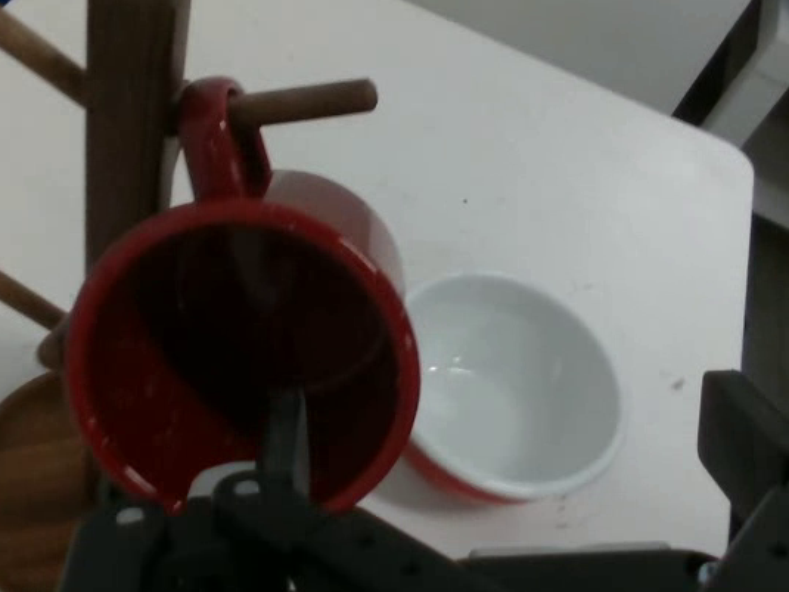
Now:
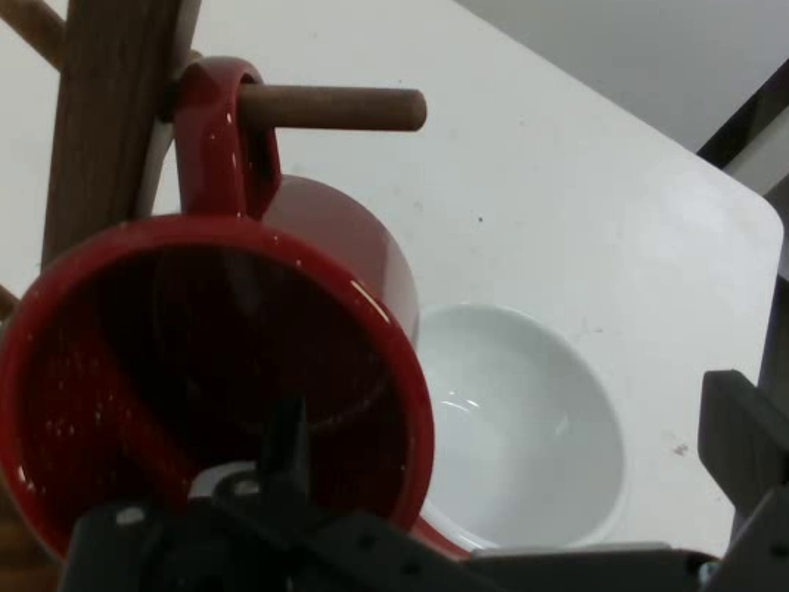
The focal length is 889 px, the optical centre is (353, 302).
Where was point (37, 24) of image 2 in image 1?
[62, 73]
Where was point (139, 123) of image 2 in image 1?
[152, 140]
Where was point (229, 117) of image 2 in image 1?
[222, 123]
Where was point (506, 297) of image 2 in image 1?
[498, 269]
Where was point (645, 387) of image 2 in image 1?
[639, 333]
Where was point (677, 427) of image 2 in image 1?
[673, 365]
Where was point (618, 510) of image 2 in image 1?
[622, 439]
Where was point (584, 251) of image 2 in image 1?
[566, 218]
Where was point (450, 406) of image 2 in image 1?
[458, 372]
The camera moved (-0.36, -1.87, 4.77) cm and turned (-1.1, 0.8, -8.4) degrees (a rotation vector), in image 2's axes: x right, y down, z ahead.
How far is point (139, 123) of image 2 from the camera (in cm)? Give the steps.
In image 1: (152, 140)
Lens distortion: small
With the camera's turn undone = (152, 140) rotated by (1.1, -0.8, 8.4) degrees = (165, 93)
Shift in y = 93 - 123 = -30 px
Pixels from centre = 93 - 302 = -209 px
Depth = (focal length · move down - pixels from centre · move ahead) / shift = (889 · (-1.87) - (-209) · 4.77) / (-30) = (-1662.43 - (-996.93)) / (-30) = -665.5 / (-30) = 22.2 cm
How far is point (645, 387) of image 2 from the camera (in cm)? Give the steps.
In image 1: (639, 333)
Lens distortion: small
With the camera's turn undone = (639, 333) rotated by (1.1, -0.8, 8.4) degrees = (619, 356)
Shift in y = 356 - 387 = -31 px
Pixels from centre = 356 - 302 = 54 px
Depth = (focal length · move down - pixels from centre · move ahead) / shift = (889 · (-1.87) - 54 · 4.77) / (-31) = (-1662.43 - 257.58) / (-31) = -1920.01 / (-31) = 61.9 cm
